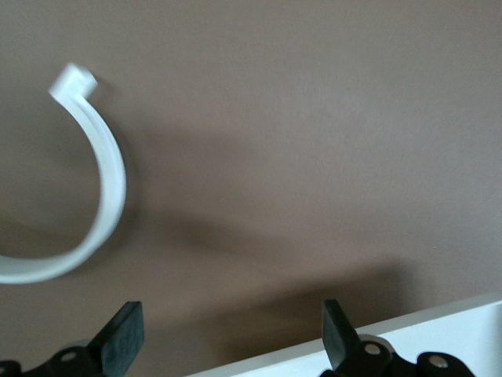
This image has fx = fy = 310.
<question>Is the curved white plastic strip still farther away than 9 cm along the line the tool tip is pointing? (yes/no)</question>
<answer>No</answer>
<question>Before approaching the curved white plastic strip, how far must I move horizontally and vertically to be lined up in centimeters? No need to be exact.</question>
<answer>Left: 11 cm, then up: 13 cm</answer>
